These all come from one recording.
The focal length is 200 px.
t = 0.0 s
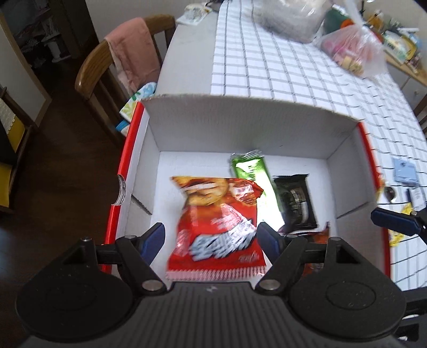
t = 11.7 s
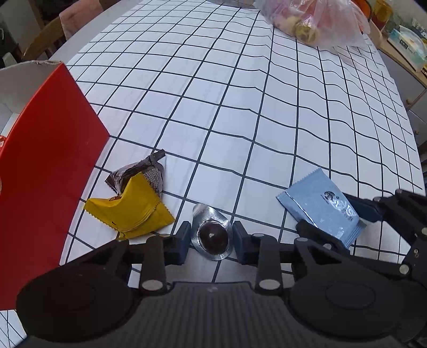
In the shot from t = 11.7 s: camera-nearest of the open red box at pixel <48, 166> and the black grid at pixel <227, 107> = open red box
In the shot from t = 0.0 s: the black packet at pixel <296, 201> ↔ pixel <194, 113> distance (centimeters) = 16.6
